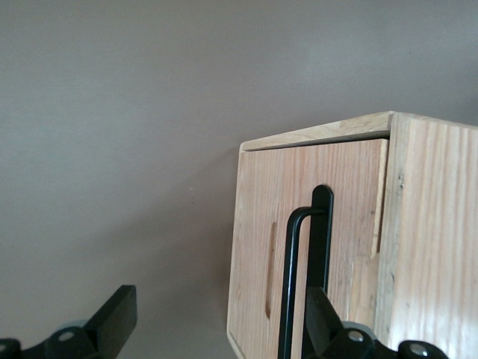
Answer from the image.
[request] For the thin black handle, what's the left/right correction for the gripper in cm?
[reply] 8.1 to the right
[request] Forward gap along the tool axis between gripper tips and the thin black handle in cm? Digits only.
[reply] 8.5
